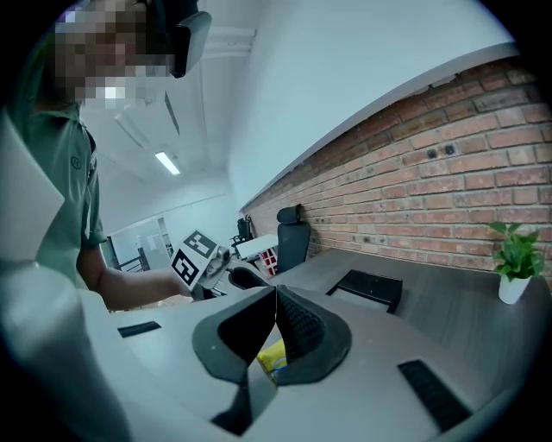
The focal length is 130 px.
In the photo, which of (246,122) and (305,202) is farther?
(246,122)

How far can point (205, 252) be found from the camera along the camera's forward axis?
0.211 meters

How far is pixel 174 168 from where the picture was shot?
253.3 cm

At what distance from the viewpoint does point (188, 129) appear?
1.904 meters

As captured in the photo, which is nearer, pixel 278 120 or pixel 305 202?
pixel 278 120

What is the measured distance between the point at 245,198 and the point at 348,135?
2.173 m

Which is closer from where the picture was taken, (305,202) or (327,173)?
(327,173)

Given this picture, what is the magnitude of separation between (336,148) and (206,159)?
3805 mm

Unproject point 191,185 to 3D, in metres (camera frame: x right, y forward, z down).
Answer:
(-2.564, 3.476, -1.108)

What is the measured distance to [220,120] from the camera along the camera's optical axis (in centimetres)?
195.2

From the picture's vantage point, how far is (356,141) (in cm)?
51.0

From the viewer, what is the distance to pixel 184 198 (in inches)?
134.39

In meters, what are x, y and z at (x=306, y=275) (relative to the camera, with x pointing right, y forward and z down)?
(0.165, 0.668, 0.295)

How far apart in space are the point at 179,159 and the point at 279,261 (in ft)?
11.250

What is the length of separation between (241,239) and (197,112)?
10.108 ft

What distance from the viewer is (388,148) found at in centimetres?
39.3

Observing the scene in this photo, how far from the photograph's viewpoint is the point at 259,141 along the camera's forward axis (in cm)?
116.3
